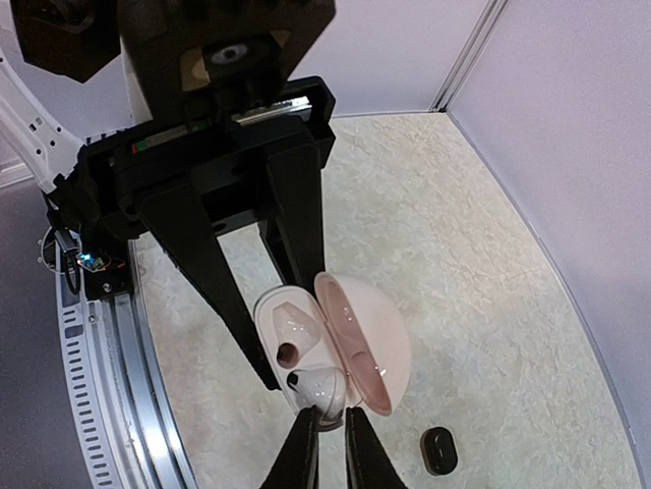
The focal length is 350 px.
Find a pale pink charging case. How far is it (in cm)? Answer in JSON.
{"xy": [351, 331], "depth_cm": 9.7}
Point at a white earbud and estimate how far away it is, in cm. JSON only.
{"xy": [319, 387], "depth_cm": 9.6}
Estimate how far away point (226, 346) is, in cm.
40.2
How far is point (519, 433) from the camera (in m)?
0.42
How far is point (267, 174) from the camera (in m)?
0.11
